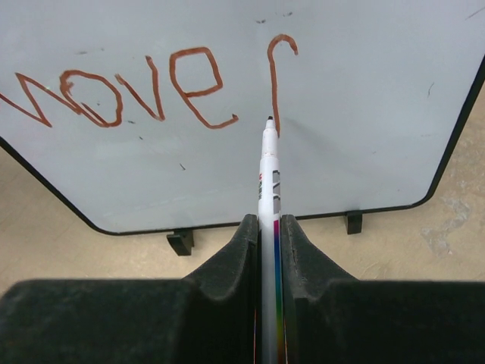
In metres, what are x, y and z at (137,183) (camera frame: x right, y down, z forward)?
(-0.078, 0.001, 0.257)

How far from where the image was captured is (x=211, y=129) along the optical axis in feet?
0.696

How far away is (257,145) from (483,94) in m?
0.243

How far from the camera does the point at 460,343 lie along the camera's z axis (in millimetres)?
28

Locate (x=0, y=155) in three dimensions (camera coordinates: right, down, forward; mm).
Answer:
(-246, -27, 359)

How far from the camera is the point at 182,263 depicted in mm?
329

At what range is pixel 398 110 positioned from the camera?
0.633 ft

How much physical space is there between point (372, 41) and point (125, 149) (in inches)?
6.54

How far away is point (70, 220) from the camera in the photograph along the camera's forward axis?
0.346 meters

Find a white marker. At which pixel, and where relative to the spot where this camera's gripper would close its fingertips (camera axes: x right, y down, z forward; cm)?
(268,183), offset (-0.1, -1.7, 0.3)

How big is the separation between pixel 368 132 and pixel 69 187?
223 millimetres

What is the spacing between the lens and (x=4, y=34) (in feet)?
0.556

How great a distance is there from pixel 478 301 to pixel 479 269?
337 millimetres

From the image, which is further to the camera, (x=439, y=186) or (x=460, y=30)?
(x=439, y=186)

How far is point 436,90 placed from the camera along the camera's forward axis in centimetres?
18.1

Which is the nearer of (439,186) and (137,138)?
(137,138)

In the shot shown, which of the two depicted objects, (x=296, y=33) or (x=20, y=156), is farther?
(x=20, y=156)

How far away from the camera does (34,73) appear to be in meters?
0.186
